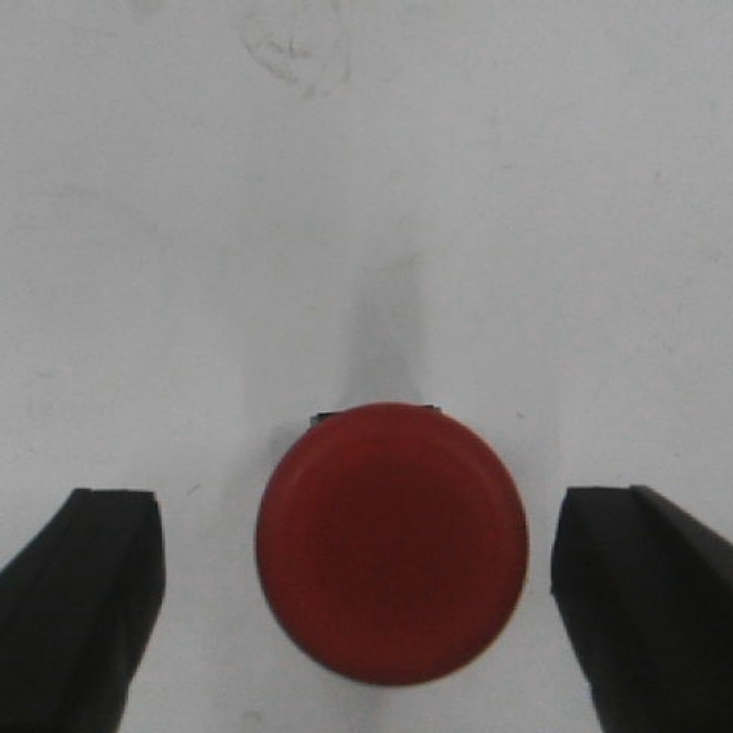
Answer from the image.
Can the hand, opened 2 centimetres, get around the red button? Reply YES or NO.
NO
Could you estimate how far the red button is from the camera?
11.2 centimetres
